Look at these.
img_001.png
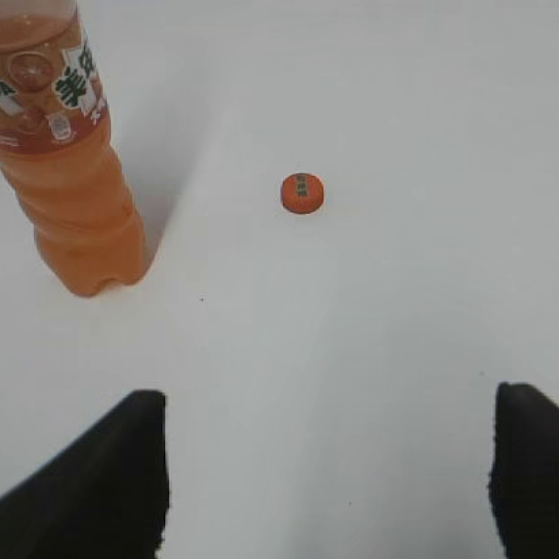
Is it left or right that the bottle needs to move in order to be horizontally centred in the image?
right
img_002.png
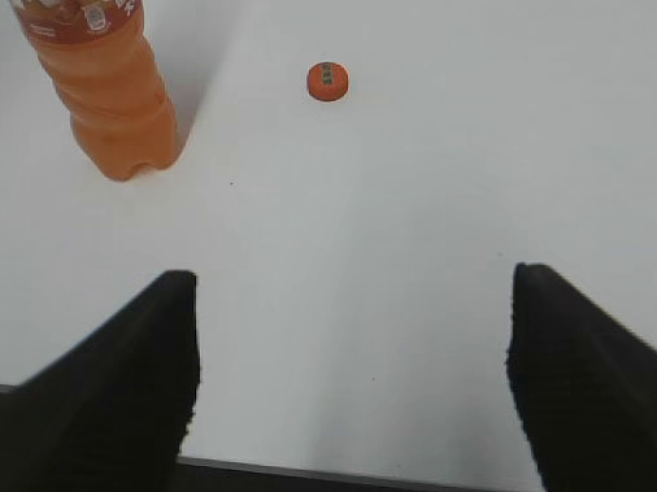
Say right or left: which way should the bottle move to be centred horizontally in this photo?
right
